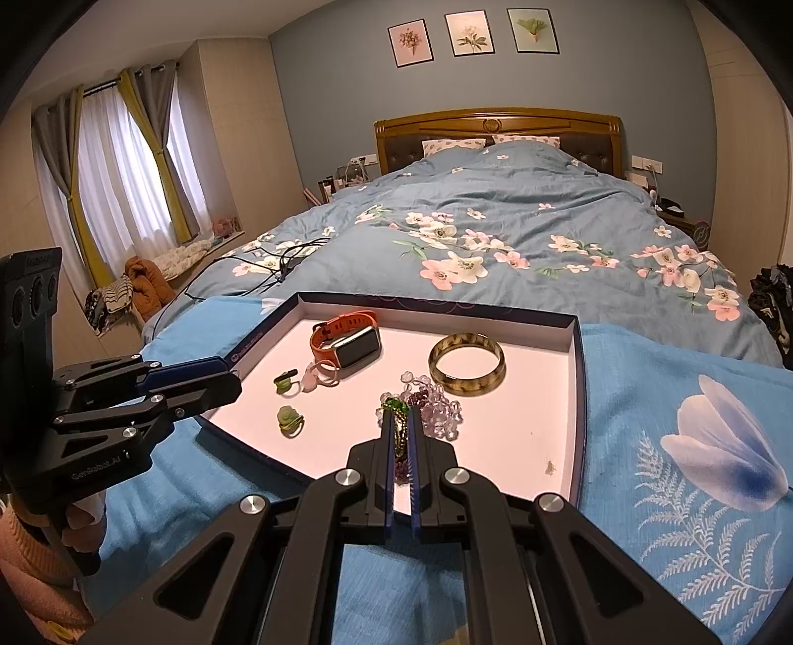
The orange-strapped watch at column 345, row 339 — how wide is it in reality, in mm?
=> 61 mm.
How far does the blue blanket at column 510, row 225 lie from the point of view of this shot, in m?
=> 0.795 m.
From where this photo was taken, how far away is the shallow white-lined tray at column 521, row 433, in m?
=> 0.186 m.
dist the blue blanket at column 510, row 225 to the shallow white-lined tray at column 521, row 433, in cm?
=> 77.0 cm.
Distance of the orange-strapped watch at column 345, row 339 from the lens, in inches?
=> 10.2 in.
